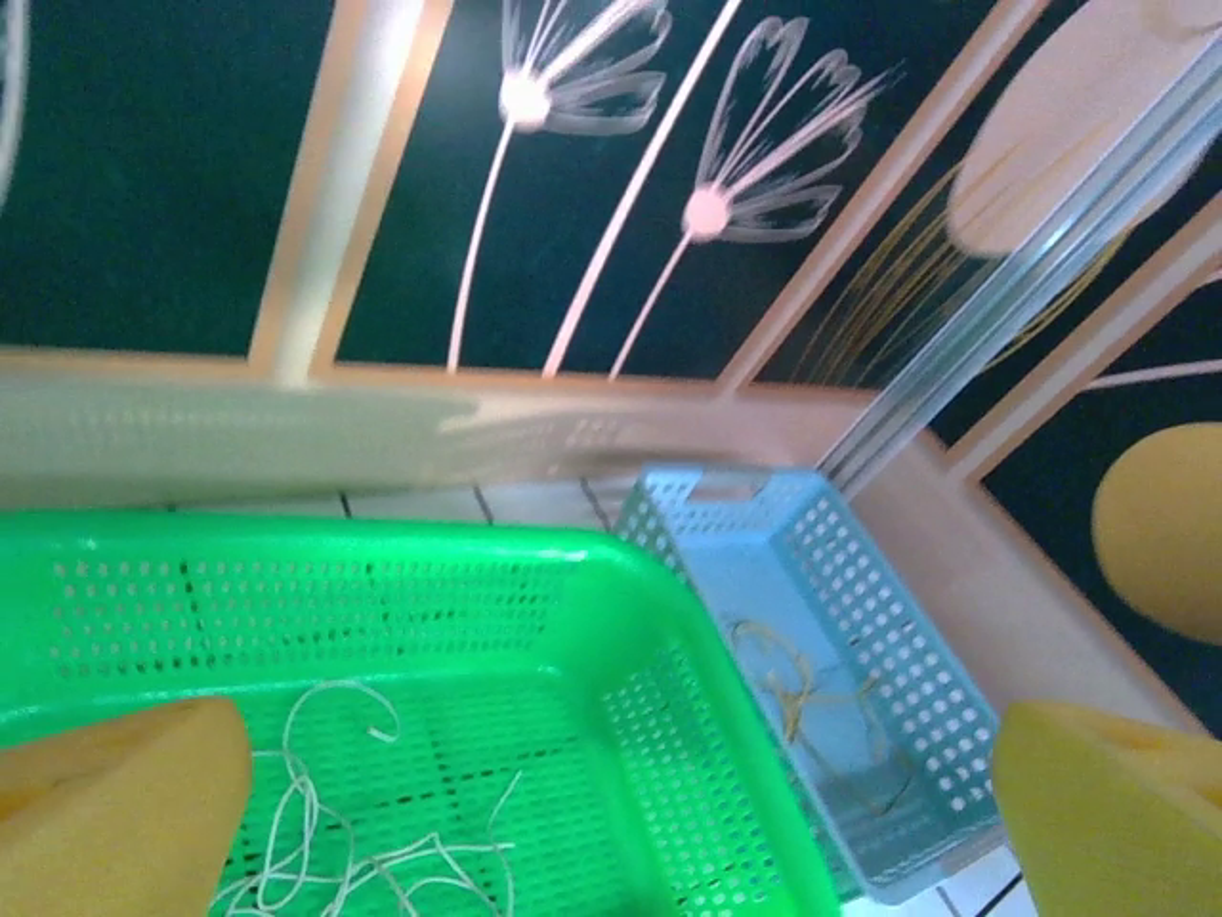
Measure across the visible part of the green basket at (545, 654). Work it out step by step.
Real span ~ 15.2 cm
Edges: (414, 837), (426, 526)
Span in pixels = sqrt((426 - 414)**2 + (837 - 526)**2) = 311 px
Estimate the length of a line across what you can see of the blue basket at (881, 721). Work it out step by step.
Real span ~ 29.1 cm
Edges: (703, 471), (969, 860)
Span in pixels = sqrt((969 - 703)**2 + (860 - 471)**2) = 471 px
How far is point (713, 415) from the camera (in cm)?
64.2
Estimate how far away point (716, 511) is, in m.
0.60
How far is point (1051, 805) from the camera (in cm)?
8.3
